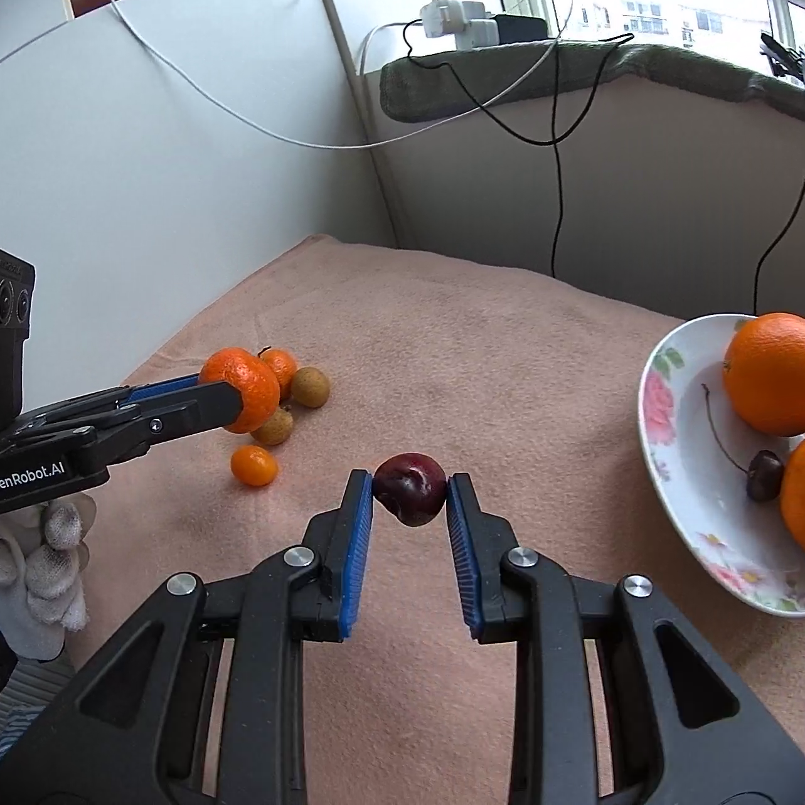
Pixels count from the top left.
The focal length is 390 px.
<question>what depth is the dark cherry at pixel (x=410, y=483) at
Options: 0.11 m | 0.06 m</question>
<answer>0.11 m</answer>
<question>how far apart the dark cherry at pixel (x=410, y=483) and the white floral-rimmed ceramic plate at pixel (x=707, y=520)
Options: 0.13 m | 0.20 m</question>
<answer>0.13 m</answer>
<question>Quick check: width of the dark cherry at pixel (x=410, y=483)?
Options: 0.05 m | 0.02 m | 0.01 m</question>
<answer>0.02 m</answer>
